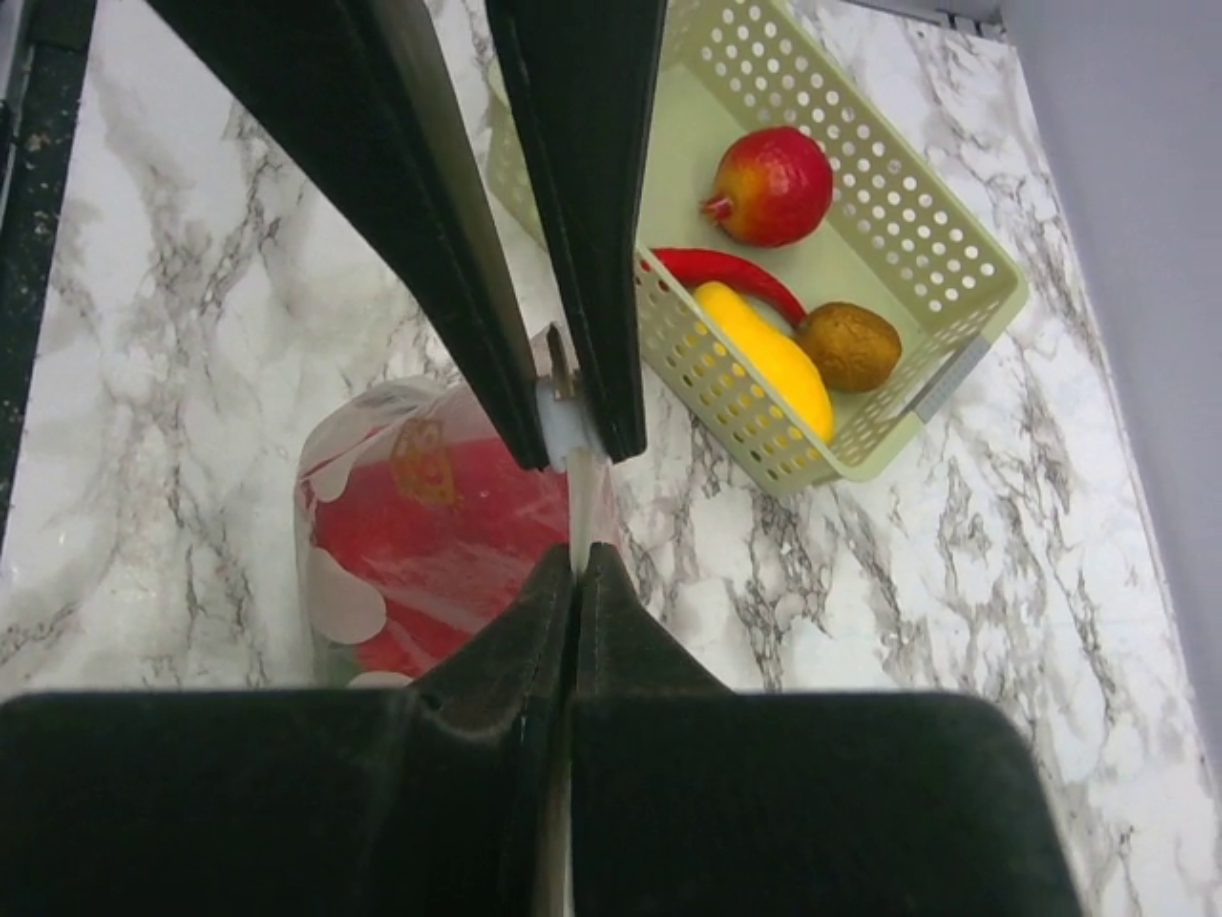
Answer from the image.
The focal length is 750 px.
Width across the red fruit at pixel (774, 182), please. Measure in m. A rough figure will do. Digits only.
0.07
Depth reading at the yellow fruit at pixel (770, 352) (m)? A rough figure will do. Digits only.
0.42
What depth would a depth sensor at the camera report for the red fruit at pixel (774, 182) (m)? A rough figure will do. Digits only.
0.45
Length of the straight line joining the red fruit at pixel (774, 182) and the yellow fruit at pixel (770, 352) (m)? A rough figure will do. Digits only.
0.11
